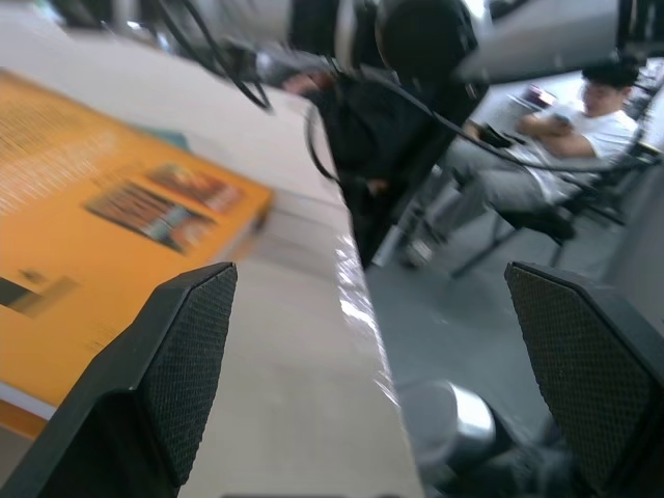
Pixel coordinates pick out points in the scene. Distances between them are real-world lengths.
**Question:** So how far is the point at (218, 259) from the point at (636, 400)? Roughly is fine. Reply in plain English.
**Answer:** approx 15 centimetres

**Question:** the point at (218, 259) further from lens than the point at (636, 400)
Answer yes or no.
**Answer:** yes

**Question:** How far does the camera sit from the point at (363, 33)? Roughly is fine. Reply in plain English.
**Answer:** Close to 32 centimetres.

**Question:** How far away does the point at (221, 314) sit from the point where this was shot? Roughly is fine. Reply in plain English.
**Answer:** It's about 9 centimetres away.

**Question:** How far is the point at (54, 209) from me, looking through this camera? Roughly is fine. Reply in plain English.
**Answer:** That's 16 centimetres.

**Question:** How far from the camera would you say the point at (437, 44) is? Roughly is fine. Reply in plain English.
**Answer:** 27 centimetres.

